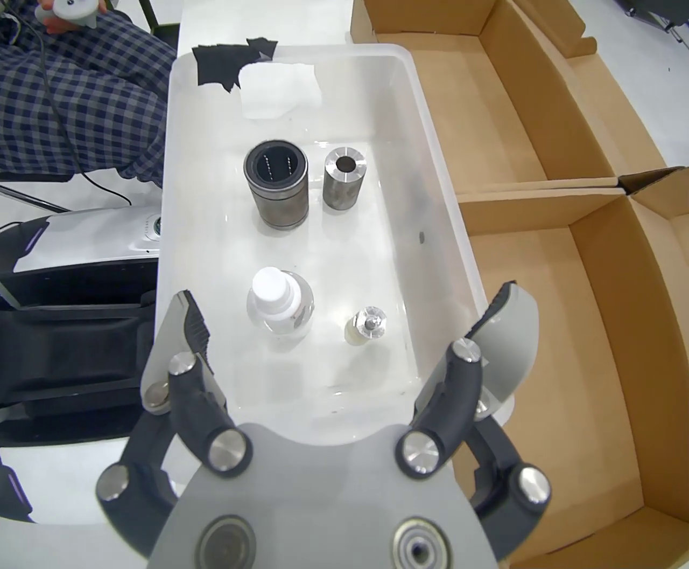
### Estimate the distance that separates the linear bearing at (277, 183) and pixel (404, 88). In metres, please.
0.138 m

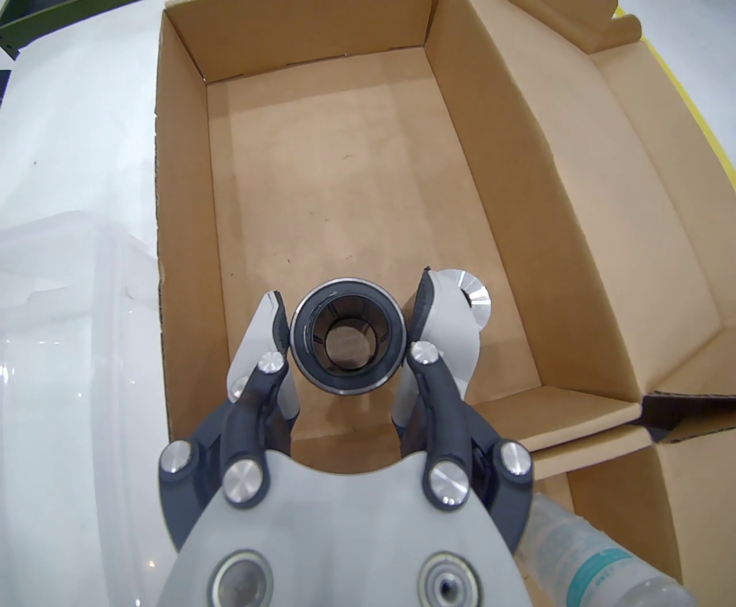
### Estimate the distance that separates pixel (176, 357) and pixel (280, 262). In metres, please.
0.094 m

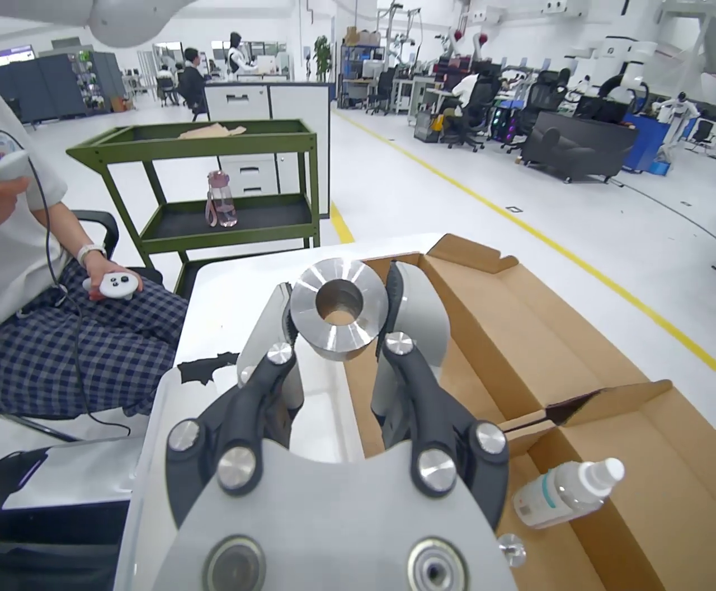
### Estimate the distance that separates pixel (286, 19) and pixel (288, 162). In metres, please.
5.604 m

